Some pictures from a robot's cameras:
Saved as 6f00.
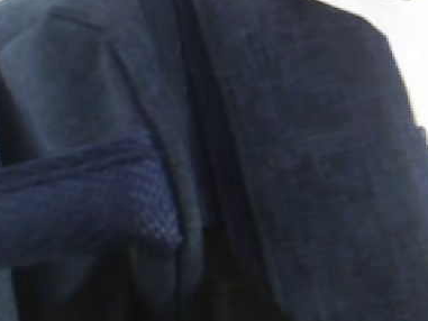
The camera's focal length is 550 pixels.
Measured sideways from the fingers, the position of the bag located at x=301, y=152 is 2.5cm to the right.
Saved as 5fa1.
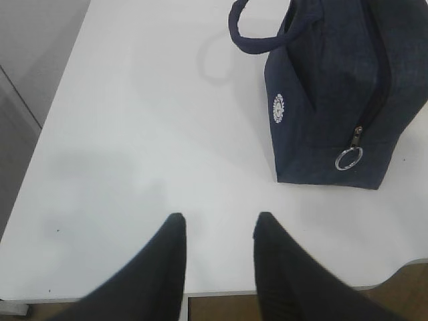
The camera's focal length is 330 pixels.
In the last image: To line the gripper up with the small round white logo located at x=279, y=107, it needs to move 7.3cm to the right.
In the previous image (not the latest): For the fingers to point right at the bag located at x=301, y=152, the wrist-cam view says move up.
